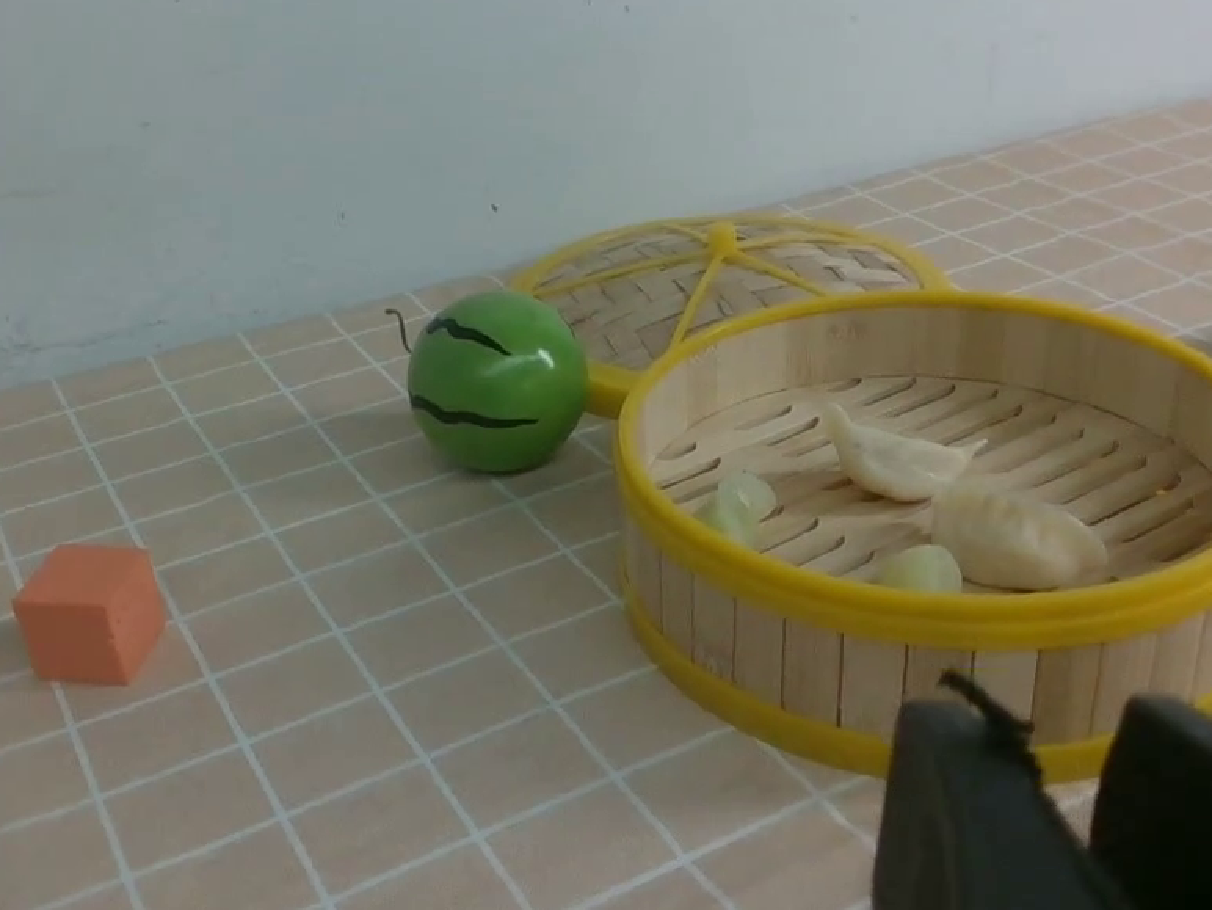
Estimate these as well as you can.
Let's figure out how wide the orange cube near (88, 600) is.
5.4 centimeters.

